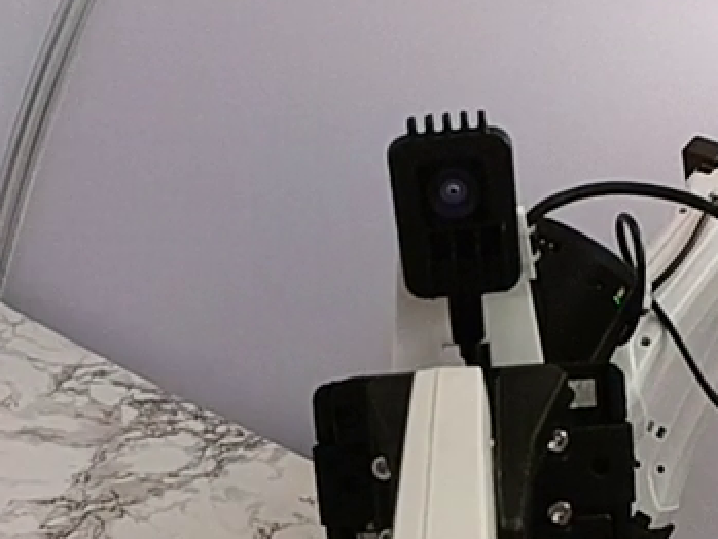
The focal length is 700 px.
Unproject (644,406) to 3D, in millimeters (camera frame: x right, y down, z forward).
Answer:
(149, 70, 338)

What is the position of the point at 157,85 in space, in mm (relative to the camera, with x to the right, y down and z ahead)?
(-242, -220, 792)

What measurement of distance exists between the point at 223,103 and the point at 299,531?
1.543 feet

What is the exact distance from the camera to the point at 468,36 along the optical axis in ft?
2.320

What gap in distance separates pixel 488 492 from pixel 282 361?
66.5cm

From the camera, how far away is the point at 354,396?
20.5cm

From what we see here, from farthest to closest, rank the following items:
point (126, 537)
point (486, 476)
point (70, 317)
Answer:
point (70, 317)
point (126, 537)
point (486, 476)

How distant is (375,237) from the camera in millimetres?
735

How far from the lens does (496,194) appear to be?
19.6 centimetres

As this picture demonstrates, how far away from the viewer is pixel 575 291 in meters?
0.281

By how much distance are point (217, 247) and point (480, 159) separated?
615 millimetres

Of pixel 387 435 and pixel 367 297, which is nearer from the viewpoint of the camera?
pixel 387 435

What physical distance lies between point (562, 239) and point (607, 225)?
0.429 metres

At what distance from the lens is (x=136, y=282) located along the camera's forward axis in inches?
31.63

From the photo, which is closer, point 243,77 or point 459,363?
point 459,363

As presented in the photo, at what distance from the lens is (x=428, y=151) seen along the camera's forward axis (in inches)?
7.64

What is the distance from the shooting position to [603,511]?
0.191 metres

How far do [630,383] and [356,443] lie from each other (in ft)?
0.632

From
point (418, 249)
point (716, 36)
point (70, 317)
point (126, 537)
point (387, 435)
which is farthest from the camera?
point (70, 317)

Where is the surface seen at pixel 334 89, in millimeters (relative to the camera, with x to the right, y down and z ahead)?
(-29, -195, 742)

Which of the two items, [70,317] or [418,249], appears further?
[70,317]

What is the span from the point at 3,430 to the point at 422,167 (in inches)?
19.46

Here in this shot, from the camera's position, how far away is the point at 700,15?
0.648m
